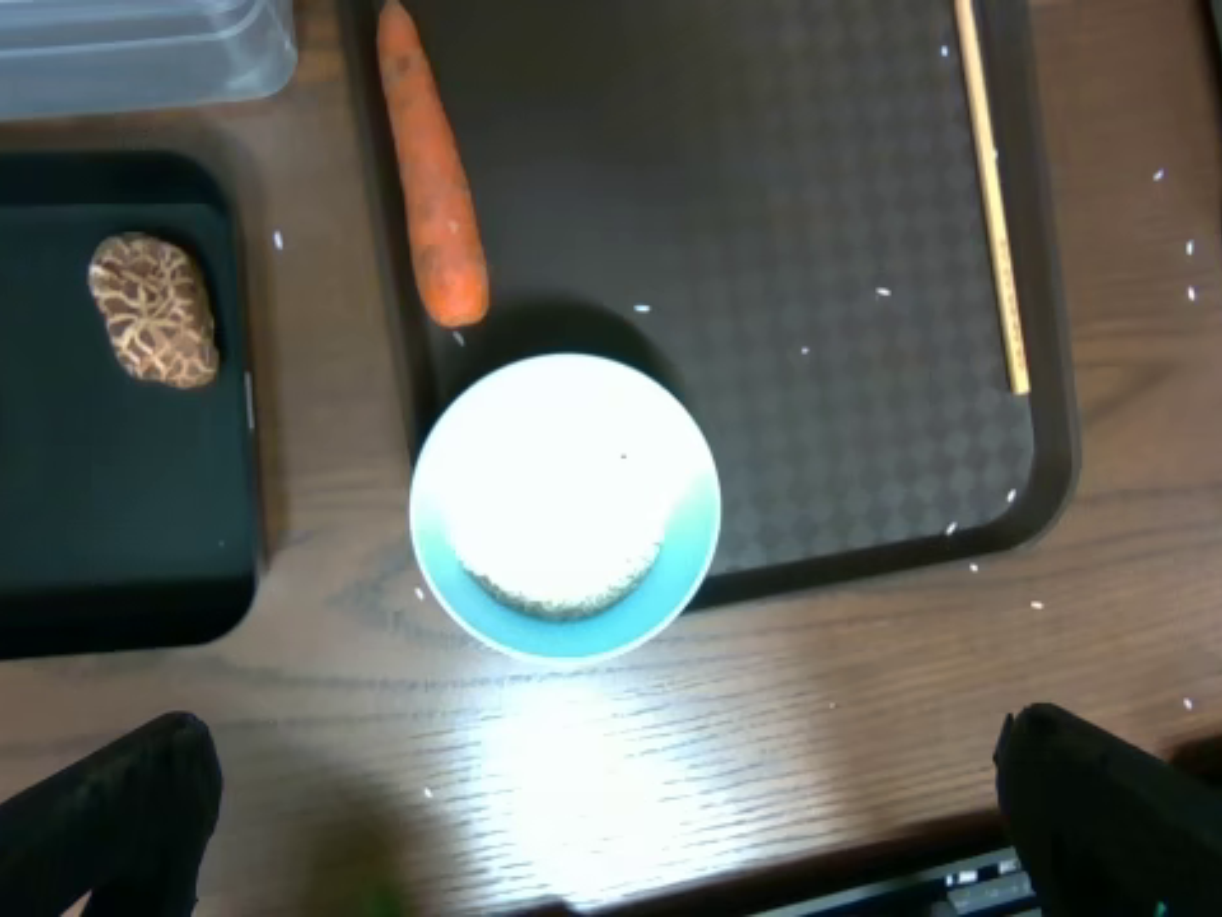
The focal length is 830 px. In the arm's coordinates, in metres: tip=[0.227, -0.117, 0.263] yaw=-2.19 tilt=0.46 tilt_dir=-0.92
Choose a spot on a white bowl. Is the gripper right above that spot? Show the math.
White bowl: pixel (566, 411)
Where the gripper would land: (515, 524)
Error right in the image ≈ 0.020 m
Error up in the image ≈ 0.048 m
Image right, in the arm's axes = (cos(yaw), sin(yaw)) = (cos(-2.19), sin(-2.19)) = (-0.580, -0.814)
Image up, in the arm's axes = (-sin(yaw), cos(yaw)) = (0.814, -0.580)
Move = error right × image right + error up × image up = 0.020 × (-0.580, -0.814) + 0.048 × (0.814, -0.580) = (0.027, -0.044) m
New position = tip + move = (0.227, -0.117) + (0.027, -0.044) = (0.254, -0.161) m
Distance to move = √(0.027² + (-0.044)²) = 0.052 m
Lined up (within 0.02 m)? 0.052 ≥ 0.02, so no
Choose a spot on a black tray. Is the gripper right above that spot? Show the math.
Black tray: pixel (24, 505)
Where the gripper would land: (515, 524)
Error right in the image ≈ -0.202 m
Error up in the image ≈ 0.006 m
Image right, in the arm's axes = (cos(yaw), sin(yaw)) = (cos(-2.19), sin(-2.19)) = (-0.580, -0.814)
Image up, in the arm's axes = (-sin(yaw), cos(yaw)) = (0.814, -0.580)
Move = error right × image right + error up × image up = -0.202 × (-0.580, -0.814) + 0.006 × (0.814, -0.580) = (0.122, 0.161) m
New position = tip + move = (0.227, -0.117) + (0.122, 0.161) = (0.349, 0.044) m
Distance to move = √(0.122² + 0.161²) = 0.202 m
Lined up (within 0.02 m)? 0.202 ≥ 0.02, so no
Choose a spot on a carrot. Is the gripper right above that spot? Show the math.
Carrot: pixel (446, 253)
Where the gripper would land: (515, 524)
Error right in the image ≈ -0.030 m
Error up in the image ≈ 0.109 m
Image right, in the arm's axes = (cos(yaw), sin(yaw)) = (cos(-2.19), sin(-2.19)) = (-0.580, -0.814)
Image up, in the arm's axes = (-sin(yaw), cos(yaw)) = (0.814, -0.580)
Move = error right × image right + error up × image up = -0.030 × (-0.580, -0.814) + 0.109 × (0.814, -0.580) = (0.106, -0.039) m
New position = tip + move = (0.227, -0.117) + (0.106, -0.039) = (0.333, -0.156) m
Distance to move = √(0.106² + (-0.039)²) = 0.113 m
Lined up (within 0.02 m)? 0.113 ≥ 0.02, so no
